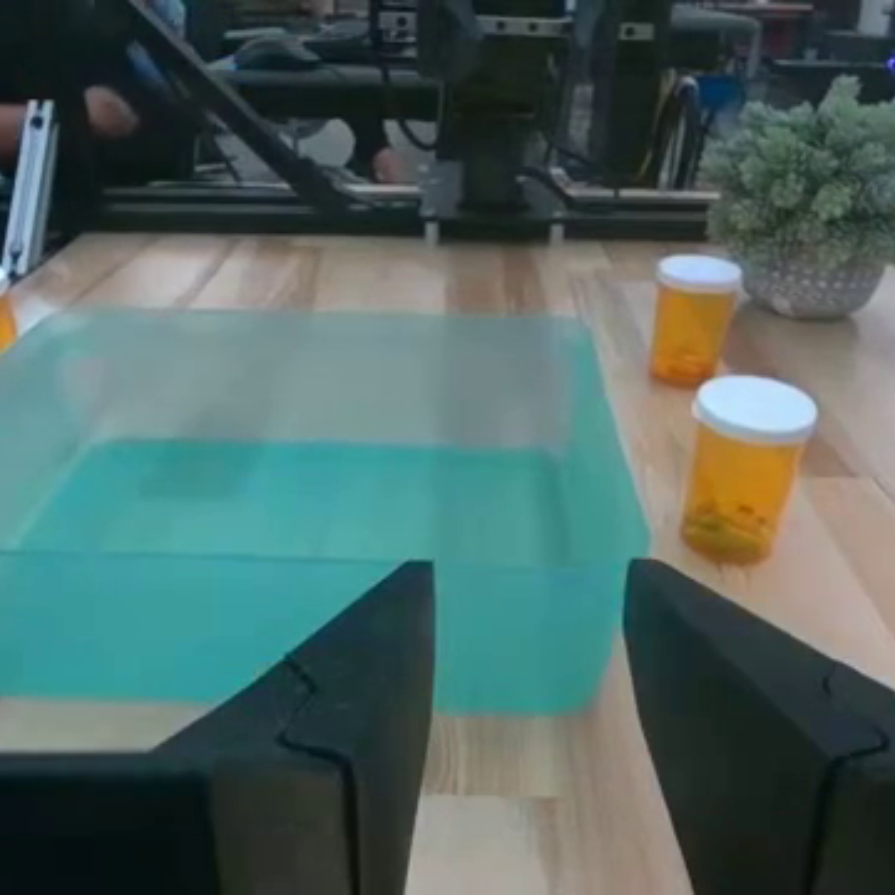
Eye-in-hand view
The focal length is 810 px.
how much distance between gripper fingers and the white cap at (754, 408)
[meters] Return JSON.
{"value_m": 0.226}
